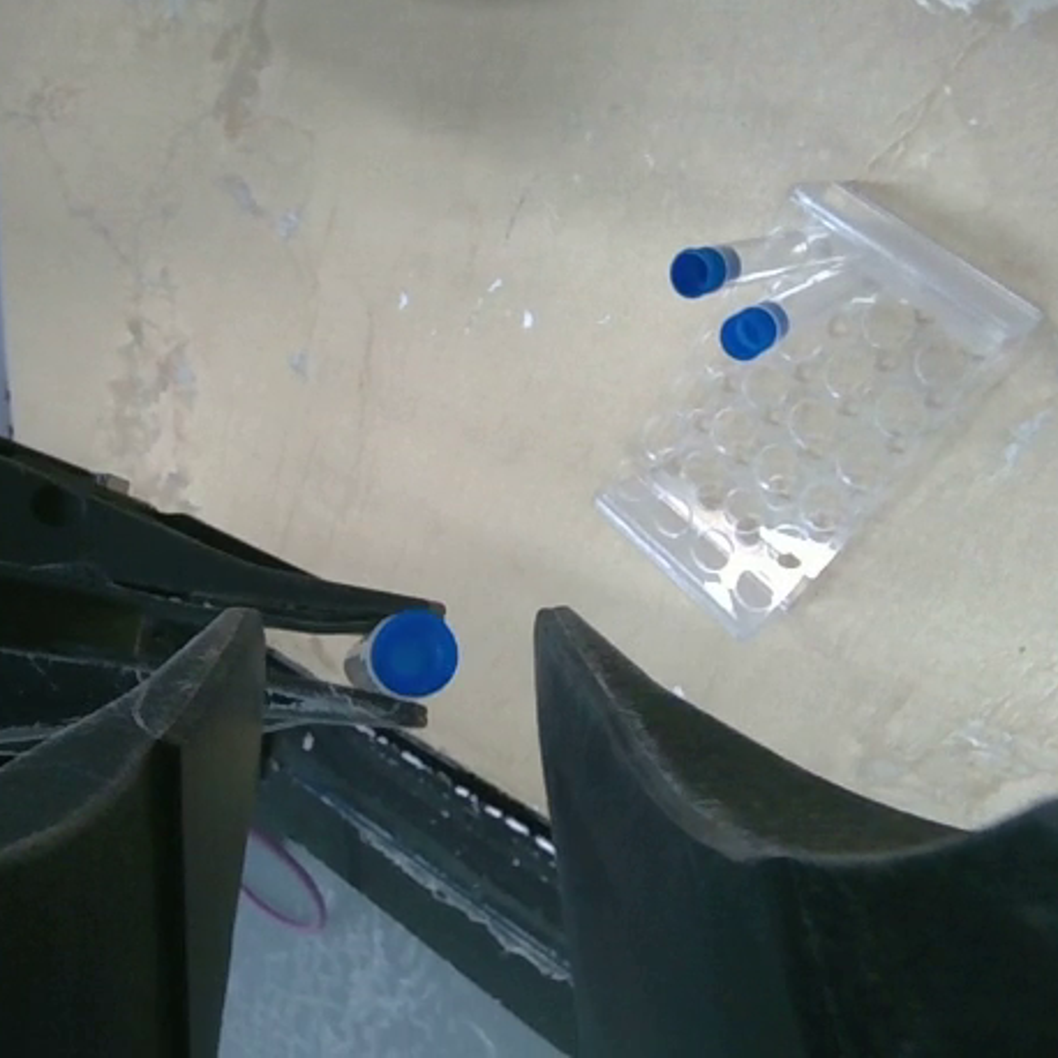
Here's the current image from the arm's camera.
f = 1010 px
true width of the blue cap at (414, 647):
13 millimeters
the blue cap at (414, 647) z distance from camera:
153 millimeters
